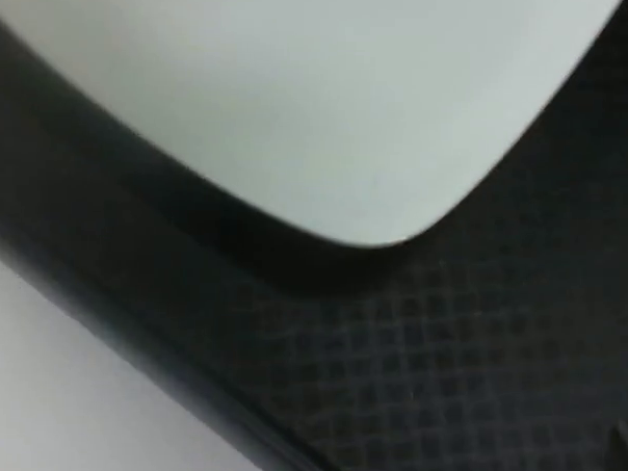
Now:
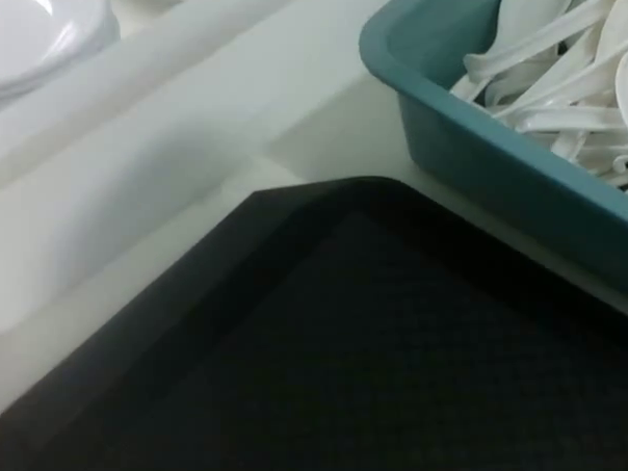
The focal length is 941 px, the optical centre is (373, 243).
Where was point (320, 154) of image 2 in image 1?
out of view
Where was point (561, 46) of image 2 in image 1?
out of view
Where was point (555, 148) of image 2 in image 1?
out of view
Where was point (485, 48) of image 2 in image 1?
out of view
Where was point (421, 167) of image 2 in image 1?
out of view
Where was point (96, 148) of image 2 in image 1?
out of view
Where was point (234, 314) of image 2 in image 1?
out of view
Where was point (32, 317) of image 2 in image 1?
out of view
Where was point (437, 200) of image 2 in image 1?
out of view
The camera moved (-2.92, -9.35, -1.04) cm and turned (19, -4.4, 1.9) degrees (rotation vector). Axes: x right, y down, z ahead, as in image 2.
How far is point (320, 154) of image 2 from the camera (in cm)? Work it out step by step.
Same point in image 1: out of view, so can't triangulate
Depth by eye ≈ 54.7 cm
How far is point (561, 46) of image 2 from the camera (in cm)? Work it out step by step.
Same point in image 1: out of view, so can't triangulate
Depth by eye ≈ 54.4 cm
